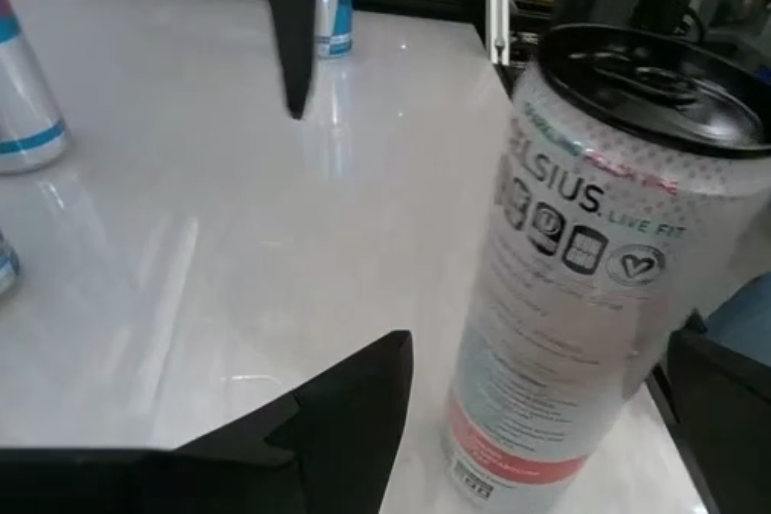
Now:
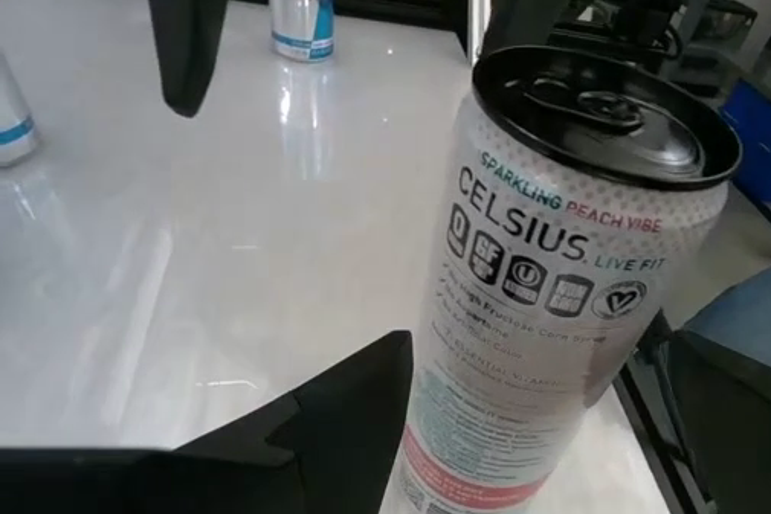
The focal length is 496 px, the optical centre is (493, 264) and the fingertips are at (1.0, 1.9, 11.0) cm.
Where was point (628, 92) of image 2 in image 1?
[679, 68]
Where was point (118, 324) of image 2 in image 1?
[145, 322]
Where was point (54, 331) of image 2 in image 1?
[85, 330]
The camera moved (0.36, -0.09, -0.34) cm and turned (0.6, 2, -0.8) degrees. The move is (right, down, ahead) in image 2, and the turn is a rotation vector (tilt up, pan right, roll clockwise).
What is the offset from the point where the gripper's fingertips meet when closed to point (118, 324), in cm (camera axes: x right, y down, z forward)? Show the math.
Same point in image 1: (145, 322)
Lens distortion: small
Corrected for the turn = (145, 322) rotated by (-0.6, -2, 0.8) degrees = (117, 324)
Shift in x = 117 - 118 = -1 px, too small to triangulate
Depth ≈ 21.3 cm
Right of the camera ≈ -16.3 cm
Down from the camera ≈ 2.6 cm
Offset = (right, down, depth) - fingertips = (-16.3, 2.6, 21.3) - (1.0, 1.9, 11.0) = (-17.3, 0.7, 10.3) cm
Between the fingers? no
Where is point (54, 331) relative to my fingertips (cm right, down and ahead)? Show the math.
Same point in image 1: (85, 330)
Lens distortion: small
Corrected for the turn = (85, 330) rotated by (-0.6, -2, 0.8) degrees = (54, 331)
Shift in x = 54 - 54 = 0 px, too small to triangulate
Depth ≈ 20.5 cm
Right of the camera ≈ -18.4 cm
Down from the camera ≈ 2.8 cm
Offset = (right, down, depth) - fingertips = (-18.4, 2.8, 20.5) - (1.0, 1.9, 11.0) = (-19.4, 0.9, 9.5) cm
Between the fingers? no
